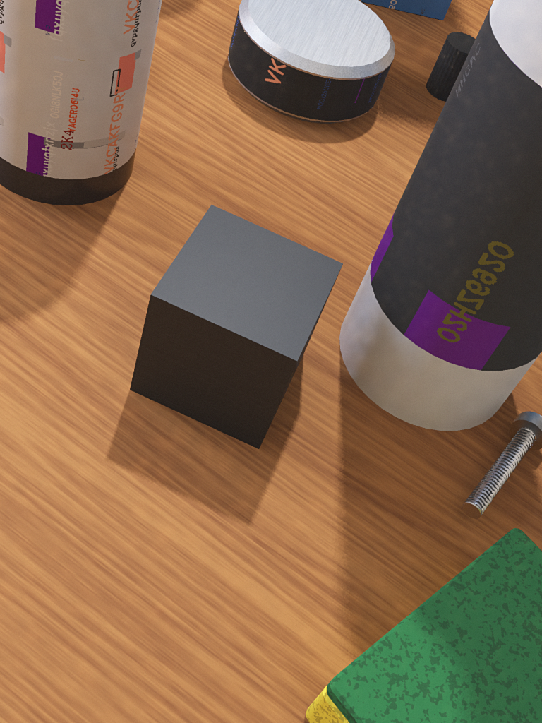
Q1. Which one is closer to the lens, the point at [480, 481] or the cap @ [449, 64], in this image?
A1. the point at [480, 481]

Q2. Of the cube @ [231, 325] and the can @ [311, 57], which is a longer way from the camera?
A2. the can

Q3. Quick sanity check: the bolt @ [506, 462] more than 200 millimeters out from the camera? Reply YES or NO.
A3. YES

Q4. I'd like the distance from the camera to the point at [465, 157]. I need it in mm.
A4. about 290 millimeters

